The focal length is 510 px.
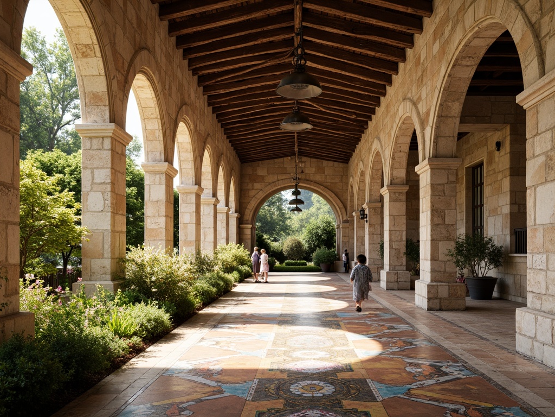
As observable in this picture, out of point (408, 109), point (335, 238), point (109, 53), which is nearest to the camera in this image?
point (109, 53)

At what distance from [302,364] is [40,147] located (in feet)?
90.9

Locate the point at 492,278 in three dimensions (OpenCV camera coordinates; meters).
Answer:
(4.80, 1.56, 11.42)

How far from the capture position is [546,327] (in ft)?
16.3

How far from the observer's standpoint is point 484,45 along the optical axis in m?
7.24

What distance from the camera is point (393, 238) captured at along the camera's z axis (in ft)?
41.5

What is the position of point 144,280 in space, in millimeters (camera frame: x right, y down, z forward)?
(-1973, 1077, 7621)

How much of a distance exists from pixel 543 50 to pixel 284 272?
822 inches

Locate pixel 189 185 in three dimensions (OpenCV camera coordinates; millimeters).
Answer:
(-2150, -552, 12575)

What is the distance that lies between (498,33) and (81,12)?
209 inches

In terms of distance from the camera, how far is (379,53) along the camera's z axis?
10.6 meters

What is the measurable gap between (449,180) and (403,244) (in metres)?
3.90

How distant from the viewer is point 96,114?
6.94 metres

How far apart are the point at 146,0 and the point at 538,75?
6111 mm

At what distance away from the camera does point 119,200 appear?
732 centimetres

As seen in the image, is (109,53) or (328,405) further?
(109,53)

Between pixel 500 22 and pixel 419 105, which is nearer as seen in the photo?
pixel 500 22

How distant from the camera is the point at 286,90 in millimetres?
6703

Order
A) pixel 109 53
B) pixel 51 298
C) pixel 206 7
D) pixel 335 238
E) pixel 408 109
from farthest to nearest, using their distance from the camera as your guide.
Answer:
pixel 335 238 > pixel 408 109 > pixel 206 7 > pixel 109 53 > pixel 51 298

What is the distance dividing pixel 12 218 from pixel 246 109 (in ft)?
38.8

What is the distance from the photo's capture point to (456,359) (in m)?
5.37

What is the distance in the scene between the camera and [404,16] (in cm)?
937

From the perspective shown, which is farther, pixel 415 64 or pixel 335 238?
pixel 335 238
